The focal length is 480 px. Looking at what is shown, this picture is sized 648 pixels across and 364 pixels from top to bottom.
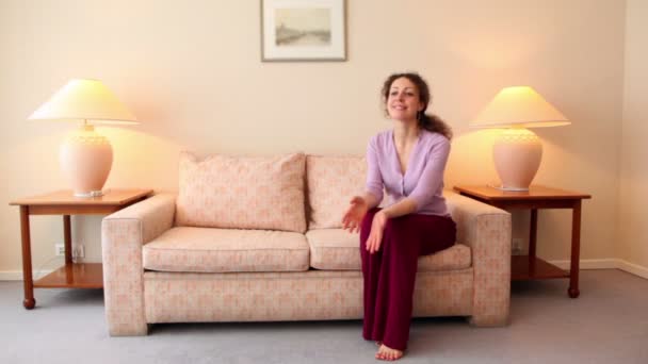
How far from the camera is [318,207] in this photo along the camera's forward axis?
271 cm

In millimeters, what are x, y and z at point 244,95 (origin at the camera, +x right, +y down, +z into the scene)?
(-491, -537, 2988)

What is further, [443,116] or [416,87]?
[443,116]

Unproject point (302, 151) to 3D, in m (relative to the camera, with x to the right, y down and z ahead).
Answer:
(-0.14, -0.19, 3.00)

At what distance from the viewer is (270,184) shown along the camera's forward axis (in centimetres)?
263

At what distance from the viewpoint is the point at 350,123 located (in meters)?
3.03

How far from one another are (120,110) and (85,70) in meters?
0.51

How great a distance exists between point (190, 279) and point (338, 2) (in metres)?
1.86

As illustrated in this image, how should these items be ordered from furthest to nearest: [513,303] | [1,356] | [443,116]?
[443,116] > [513,303] > [1,356]

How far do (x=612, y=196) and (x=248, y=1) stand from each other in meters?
2.68

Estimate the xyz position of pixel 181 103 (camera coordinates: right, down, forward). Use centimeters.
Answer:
(-88, -48, 297)

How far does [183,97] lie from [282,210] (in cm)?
100

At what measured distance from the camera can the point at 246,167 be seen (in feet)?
8.84

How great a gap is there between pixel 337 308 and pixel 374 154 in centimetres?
73

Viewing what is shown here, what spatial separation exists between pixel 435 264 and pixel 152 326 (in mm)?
1334

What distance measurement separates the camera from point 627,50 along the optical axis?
123 inches

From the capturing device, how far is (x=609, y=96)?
124 inches

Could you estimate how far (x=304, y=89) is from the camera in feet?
9.86

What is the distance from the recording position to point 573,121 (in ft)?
10.3

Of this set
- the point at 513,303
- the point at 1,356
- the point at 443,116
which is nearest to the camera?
the point at 1,356

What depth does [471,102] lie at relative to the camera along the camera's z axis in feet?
10.1

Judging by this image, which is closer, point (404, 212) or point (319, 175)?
point (404, 212)

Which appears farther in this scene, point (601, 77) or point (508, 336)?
point (601, 77)
